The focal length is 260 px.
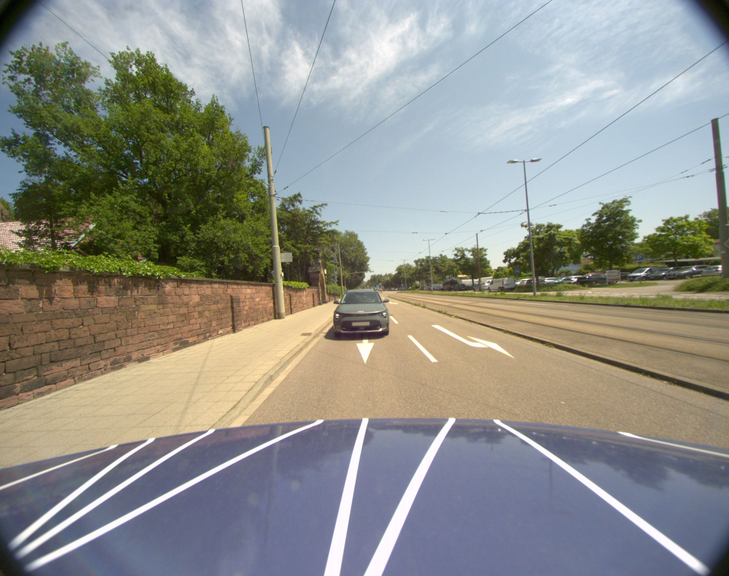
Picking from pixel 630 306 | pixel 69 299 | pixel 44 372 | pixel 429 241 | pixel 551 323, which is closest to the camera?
pixel 44 372

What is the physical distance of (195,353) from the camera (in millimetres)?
6964

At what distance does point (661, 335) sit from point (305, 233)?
27.0m

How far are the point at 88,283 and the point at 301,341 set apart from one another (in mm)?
4873

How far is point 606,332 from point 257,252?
20993mm

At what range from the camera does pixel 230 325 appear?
9471 millimetres

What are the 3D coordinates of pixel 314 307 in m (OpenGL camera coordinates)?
(-4.84, -1.57, -24.02)

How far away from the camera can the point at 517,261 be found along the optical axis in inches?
1445

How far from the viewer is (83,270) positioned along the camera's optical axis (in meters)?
4.73

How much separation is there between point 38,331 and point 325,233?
82.6 ft

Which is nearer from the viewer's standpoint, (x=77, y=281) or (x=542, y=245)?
(x=77, y=281)

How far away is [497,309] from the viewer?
49.3ft

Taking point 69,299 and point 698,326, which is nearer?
point 69,299

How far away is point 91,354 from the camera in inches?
185

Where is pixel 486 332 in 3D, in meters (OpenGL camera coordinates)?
(4.29, -1.46, -9.12)

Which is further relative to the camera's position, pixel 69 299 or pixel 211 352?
pixel 211 352

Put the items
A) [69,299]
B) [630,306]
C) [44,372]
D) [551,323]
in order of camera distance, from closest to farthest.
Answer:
[44,372]
[69,299]
[551,323]
[630,306]

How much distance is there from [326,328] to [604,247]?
117ft

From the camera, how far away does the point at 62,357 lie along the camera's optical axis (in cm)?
424

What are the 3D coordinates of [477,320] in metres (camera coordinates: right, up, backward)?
(4.98, -1.31, -11.48)

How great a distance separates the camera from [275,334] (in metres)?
9.60

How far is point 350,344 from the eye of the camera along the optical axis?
25.9ft

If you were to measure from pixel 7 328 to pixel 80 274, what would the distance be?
1.24 metres
